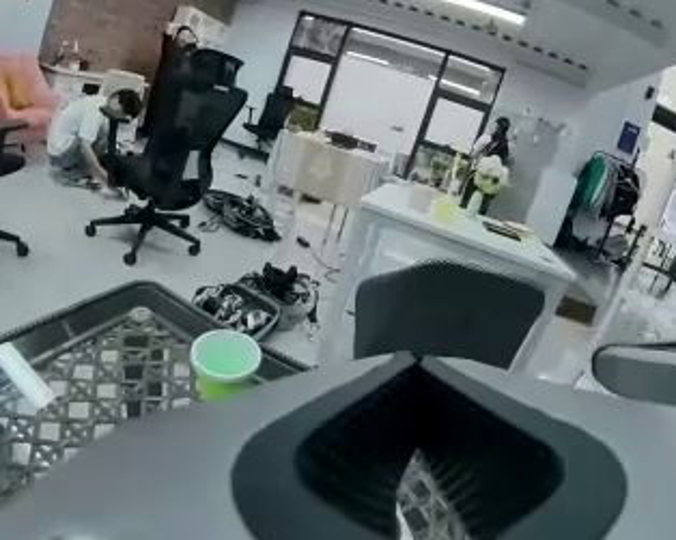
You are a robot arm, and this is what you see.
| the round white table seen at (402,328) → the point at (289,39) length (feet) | not in the image |
| the point at (545,233) distance to camera (feet) | 12.9 |
| farther item, the cup vs the point at (423,26) | point at (423,26) |
